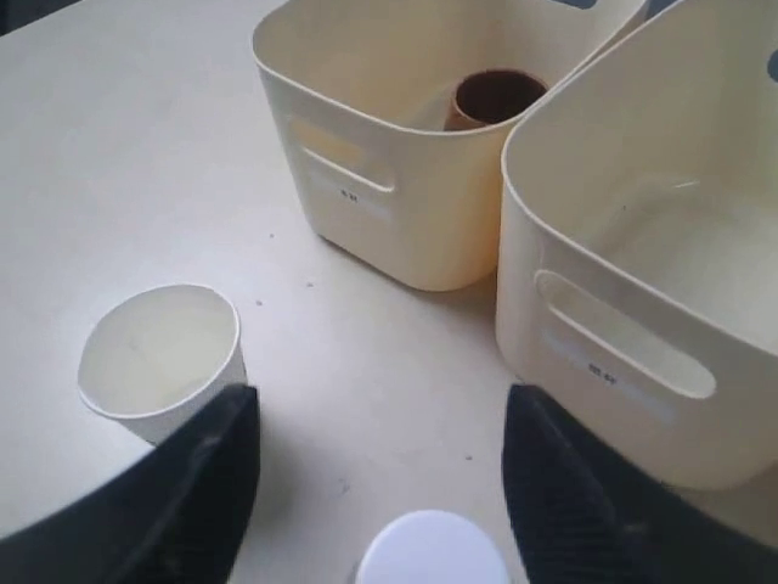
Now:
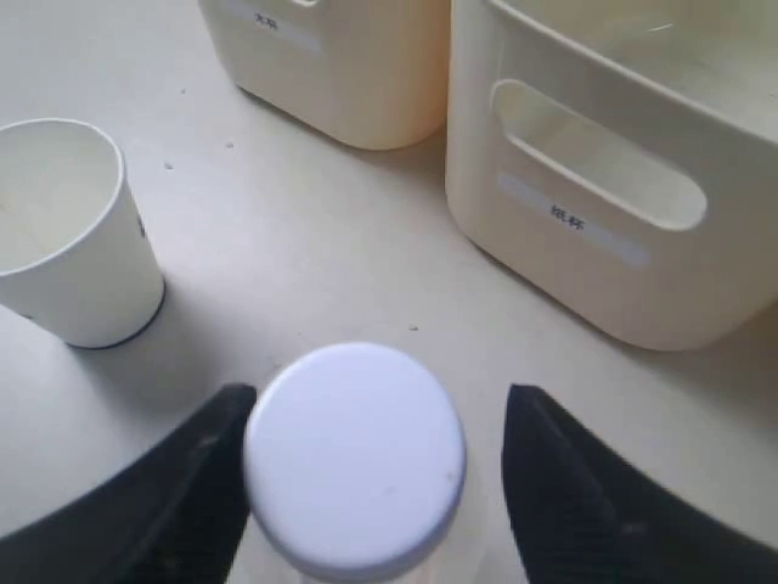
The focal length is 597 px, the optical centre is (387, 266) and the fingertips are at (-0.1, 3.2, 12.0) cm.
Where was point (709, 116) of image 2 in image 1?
[715, 328]
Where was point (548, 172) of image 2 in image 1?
[585, 339]
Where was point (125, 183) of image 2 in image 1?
[239, 339]
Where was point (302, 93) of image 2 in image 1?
[374, 246]
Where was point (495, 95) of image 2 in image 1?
[538, 278]
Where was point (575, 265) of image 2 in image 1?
[612, 412]
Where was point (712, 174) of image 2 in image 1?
[717, 364]
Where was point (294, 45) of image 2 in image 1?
[371, 216]
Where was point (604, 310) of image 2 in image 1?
[639, 448]
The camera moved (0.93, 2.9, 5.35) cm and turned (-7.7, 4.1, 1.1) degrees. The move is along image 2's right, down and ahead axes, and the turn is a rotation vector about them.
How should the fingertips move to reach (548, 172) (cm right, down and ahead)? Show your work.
In image 1: (585, 339)
Lens distortion: small
With the camera's turn undone = (585, 339) rotated by (7.7, -4.1, -1.1) degrees = (538, 254)
Shift in y = 254 - 172 = 82 px
Pixels from centre = 254 - 266 = -12 px
Depth = (focal length * move down - pixels from centre * move ahead) / shift = (597 * 2.9 - (-12) * 5.35) / 82 = (1731.3 - (-64.2)) / 82 = 1795.5 / 82 = 21.9 cm
Right of the camera = (x - centre x) * depth / focal length = (548 - 387) * 21.9 / 597 = 5.9 cm
Down from the camera = (y - centre y) * depth / focal length = (172 - 266) * 21.9 / 597 = -3.4 cm
Offset = (right, down, depth) - fingertips = (5.9, -3.4, 21.9) - (-0.1, 3.2, 12.0) = (6.0, -6.6, 9.9) cm
Between the fingers? no
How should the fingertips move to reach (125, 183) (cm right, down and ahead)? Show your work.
In image 1: (239, 339)
Lens distortion: small
With the camera's turn undone = (239, 339) rotated by (7.7, -4.1, -1.1) degrees = (195, 262)
Shift in y = 262 - 183 = 79 px
Pixels from centre = 262 - 266 = -4 px
Depth = (focal length * move down - pixels from centre * move ahead) / shift = (597 * 2.9 - (-4) * 5.35) / 79 = (1731.3 - (-21.4)) / 79 = 1752.7 / 79 = 22.2 cm
Right of the camera = (x - centre x) * depth / focal length = (125 - 387) * 22.2 / 597 = -9.7 cm
Down from the camera = (y - centre y) * depth / focal length = (183 - 266) * 22.2 / 597 = -3.1 cm
Offset = (right, down, depth) - fingertips = (-9.7, -3.1, 22.2) - (-0.1, 3.2, 12.0) = (-9.6, -6.3, 10.2) cm
Between the fingers? no
